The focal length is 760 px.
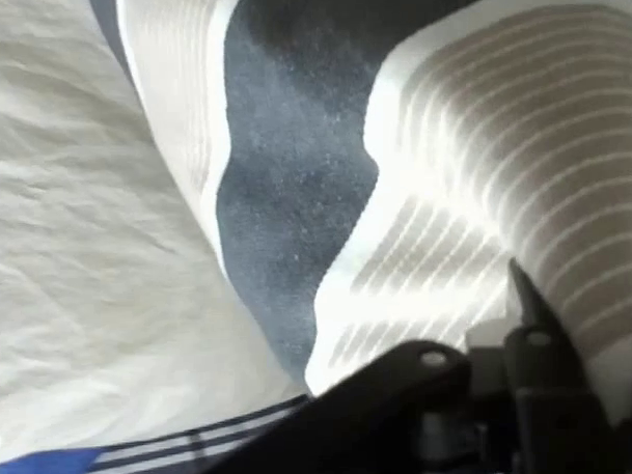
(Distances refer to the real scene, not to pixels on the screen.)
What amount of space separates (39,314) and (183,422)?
11.1cm

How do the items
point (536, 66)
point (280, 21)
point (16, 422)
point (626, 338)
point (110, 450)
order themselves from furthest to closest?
point (110, 450) → point (16, 422) → point (280, 21) → point (536, 66) → point (626, 338)

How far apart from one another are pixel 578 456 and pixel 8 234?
0.409m

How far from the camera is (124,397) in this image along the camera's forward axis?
0.473 meters

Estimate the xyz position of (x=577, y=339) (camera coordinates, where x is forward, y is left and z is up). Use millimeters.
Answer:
(129, -46, -18)

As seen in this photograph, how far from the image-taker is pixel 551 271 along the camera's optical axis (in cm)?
13.6

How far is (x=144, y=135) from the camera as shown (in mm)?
468

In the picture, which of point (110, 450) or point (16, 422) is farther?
point (110, 450)

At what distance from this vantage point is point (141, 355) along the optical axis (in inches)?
18.60

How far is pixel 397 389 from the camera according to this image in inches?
4.42

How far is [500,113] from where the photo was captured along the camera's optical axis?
0.148 metres

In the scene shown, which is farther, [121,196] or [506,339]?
[121,196]

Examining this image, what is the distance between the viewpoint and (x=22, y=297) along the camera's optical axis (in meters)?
0.449

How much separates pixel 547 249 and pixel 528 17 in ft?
0.168

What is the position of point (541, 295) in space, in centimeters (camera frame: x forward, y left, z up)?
(13.7, -4.2, -1.1)

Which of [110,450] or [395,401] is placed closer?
[395,401]

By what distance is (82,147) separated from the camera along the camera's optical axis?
1.491ft

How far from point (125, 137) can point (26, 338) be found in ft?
0.410

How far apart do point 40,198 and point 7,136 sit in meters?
0.038

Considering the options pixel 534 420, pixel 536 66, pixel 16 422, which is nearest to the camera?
pixel 534 420

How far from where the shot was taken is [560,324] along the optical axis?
130mm

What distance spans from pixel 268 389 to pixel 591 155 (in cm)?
40.1

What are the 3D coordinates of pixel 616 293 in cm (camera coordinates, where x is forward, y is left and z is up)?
(13.1, -5.4, -1.0)
